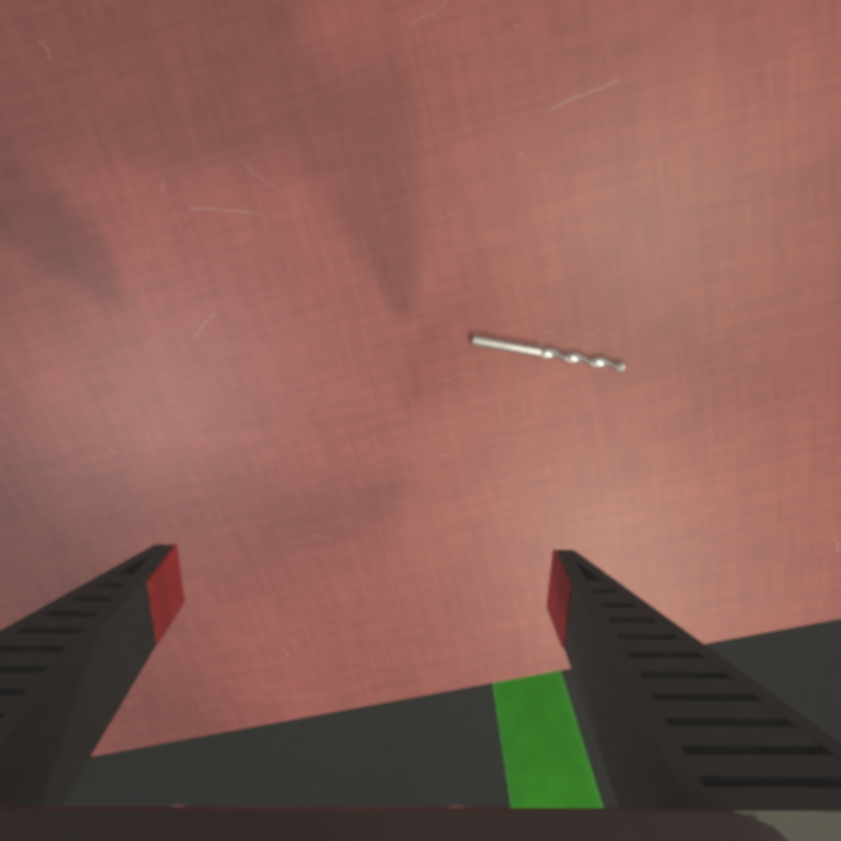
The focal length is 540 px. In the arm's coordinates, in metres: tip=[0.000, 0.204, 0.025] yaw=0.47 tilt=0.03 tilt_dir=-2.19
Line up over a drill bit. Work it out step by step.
Drill bit: pixel (542, 352)
Spot straight below the gripper: (388, 447)
Offset right in the picture: about 0.061 m
Offset up in the picture: about 0.044 m
Picture right, in the arm's axes = (cos(yaw), sin(yaw)) = (cos(0.47), sin(0.47)) = (0.892, 0.453)
Picture up, in the arm's axes = (-sin(yaw), cos(yaw)) = (-0.453, 0.892)
Move = offset right * picture right + offset up * picture up = 0.061 * (0.892, 0.453) + 0.044 * (-0.453, 0.892) = (0.034, 0.067) m
New position = tip + move = (0.000, 0.204) + (0.034, 0.067) = (0.034, 0.271) m
Length of the move = sqrt(0.034^2 + 0.067^2) = 0.075 m
Lined up before moving (within 0.02 m)? 0.075 >= 0.02, so no
